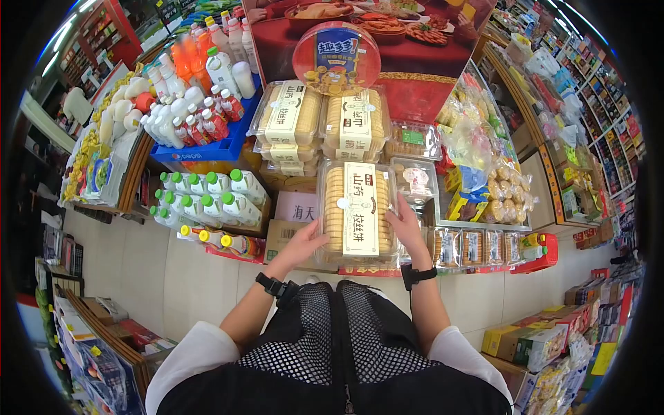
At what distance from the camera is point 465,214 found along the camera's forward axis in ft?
2.524

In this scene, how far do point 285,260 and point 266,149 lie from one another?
1.267 ft

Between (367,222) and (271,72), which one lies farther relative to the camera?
(271,72)

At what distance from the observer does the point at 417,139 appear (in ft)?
2.489

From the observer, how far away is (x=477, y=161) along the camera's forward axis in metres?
0.662

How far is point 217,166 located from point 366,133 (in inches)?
26.79

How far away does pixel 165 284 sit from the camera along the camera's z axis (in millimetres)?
1404

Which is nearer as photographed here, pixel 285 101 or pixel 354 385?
pixel 354 385

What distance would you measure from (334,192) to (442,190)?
0.616 metres

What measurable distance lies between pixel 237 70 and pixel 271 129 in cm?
32.6

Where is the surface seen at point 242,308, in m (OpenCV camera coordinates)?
(-0.174, 0.203, 0.378)

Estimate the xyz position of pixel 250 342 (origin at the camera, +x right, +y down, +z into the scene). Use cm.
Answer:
(-16.2, 28.1, 36.3)

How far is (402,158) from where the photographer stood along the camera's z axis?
0.804 m

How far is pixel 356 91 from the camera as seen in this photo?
1.890 ft

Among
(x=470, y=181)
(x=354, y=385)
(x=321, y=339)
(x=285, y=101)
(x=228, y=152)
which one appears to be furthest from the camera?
(x=470, y=181)

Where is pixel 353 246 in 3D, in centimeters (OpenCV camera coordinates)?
(5.9, 8.6, 48.4)

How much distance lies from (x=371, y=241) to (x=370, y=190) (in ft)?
0.442

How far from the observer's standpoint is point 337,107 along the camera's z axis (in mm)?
593

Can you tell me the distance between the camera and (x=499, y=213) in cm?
68.7

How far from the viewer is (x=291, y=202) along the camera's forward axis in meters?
1.018

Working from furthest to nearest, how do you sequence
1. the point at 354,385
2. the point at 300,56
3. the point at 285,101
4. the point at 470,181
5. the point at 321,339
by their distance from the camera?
the point at 470,181
the point at 285,101
the point at 300,56
the point at 321,339
the point at 354,385

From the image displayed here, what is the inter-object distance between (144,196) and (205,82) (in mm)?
1215

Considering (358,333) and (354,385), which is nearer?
(354,385)
